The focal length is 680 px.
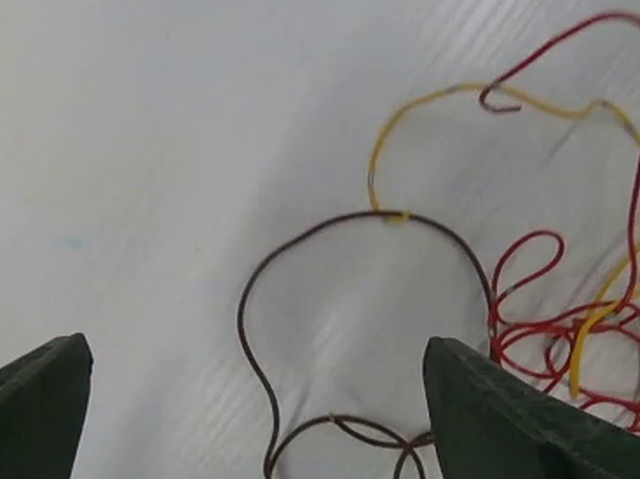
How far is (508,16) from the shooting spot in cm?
20.1

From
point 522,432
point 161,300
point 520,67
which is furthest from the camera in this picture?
point 161,300

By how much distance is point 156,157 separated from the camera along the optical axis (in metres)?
0.220

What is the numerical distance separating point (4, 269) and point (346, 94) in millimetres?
131

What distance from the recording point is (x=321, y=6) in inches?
8.20

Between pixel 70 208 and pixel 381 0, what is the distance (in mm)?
119

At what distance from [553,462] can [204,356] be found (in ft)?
0.506

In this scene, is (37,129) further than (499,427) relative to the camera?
Yes

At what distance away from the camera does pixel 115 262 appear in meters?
0.224

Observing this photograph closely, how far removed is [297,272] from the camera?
0.216 m

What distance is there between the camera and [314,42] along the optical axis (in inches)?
8.24

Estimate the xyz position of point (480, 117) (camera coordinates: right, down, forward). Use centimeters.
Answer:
(4.7, -3.5, 20.4)

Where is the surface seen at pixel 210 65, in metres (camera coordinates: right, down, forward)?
(-0.035, -0.054, 0.215)

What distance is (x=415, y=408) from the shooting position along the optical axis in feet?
0.699

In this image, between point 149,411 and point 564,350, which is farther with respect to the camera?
point 149,411

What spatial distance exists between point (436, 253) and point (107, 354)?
0.115 m

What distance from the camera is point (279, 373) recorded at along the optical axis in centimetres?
21.9

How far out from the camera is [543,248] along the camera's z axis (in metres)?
0.204

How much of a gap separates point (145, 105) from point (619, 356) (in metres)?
0.164

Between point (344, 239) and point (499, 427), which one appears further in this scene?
point (344, 239)

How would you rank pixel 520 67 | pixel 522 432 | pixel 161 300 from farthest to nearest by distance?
pixel 161 300 → pixel 520 67 → pixel 522 432

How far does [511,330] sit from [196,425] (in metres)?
0.107

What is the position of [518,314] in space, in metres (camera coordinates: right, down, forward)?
(0.059, 0.023, 0.206)
